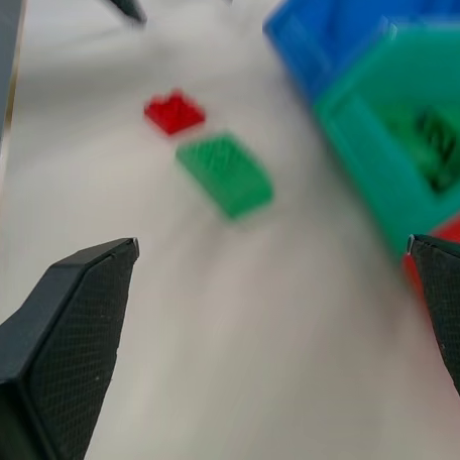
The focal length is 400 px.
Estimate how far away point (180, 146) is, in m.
0.269
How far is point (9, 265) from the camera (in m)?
0.200
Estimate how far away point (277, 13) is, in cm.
31.5
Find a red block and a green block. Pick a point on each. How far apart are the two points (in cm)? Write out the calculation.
Red block: at (174, 112), depth ~ 27.9 cm
Green block: at (223, 166), depth ~ 23.8 cm
Gap in the image plane ~ 5.7 cm
Depth gap = 27.9 - 23.8 = 4.1 cm
Distance = sqrt(gap in the image plane**2 + depth gap**2) = sqrt(5.7**2 + 4.1**2) = 7.0 cm
